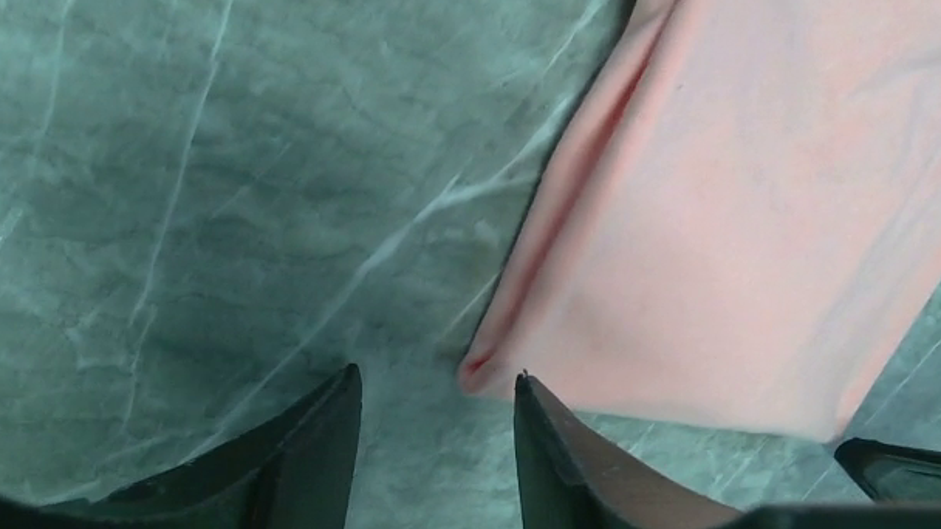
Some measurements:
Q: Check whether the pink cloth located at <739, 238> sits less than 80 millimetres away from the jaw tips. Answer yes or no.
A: no
